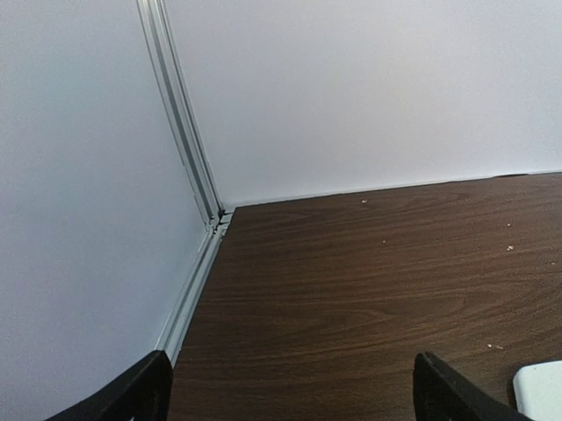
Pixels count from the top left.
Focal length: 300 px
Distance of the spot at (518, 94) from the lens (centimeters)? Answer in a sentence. Along the camera's viewing axis, the spot at (518, 94) is 35.5 cm out.
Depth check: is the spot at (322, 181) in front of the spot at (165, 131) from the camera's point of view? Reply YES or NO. NO.
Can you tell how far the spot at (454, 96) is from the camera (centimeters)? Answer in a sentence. From the lens, the spot at (454, 96) is about 37.7 cm away.
